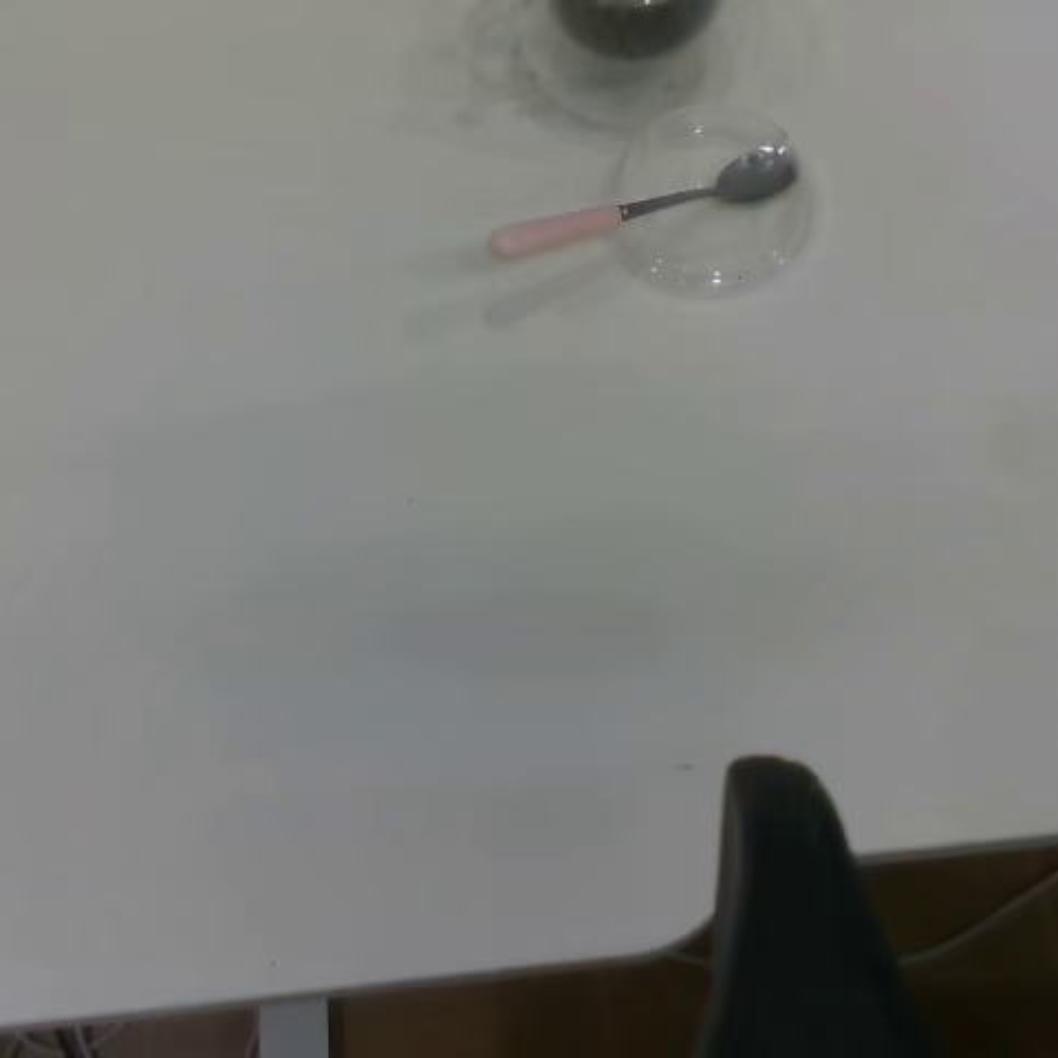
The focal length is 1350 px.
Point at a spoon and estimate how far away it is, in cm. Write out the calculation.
Position in the image: (763, 170)
Endpoints: (497, 256), (796, 163)
Span in the image = √((796 - 497)² + (256 - 163)²) = 313 px
Actual span ≈ 13.2 cm
Depth = focal length · actual span / span in the image = 1350 · 13.2 / 313 = 56.9 cm
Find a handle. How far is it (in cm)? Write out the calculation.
Position in the image: (532, 236)
Endpoints: (490, 247), (620, 215)
Span in the image = √((620 - 490)² + (247 - 215)²) = 134 px
Actual span ≈ 5.6 cm
Depth = focal length · actual span / span in the image = 1350 · 5.6 / 134 = 56.4 cm
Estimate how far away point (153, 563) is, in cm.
51.6
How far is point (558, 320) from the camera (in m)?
0.550
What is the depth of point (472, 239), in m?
0.569
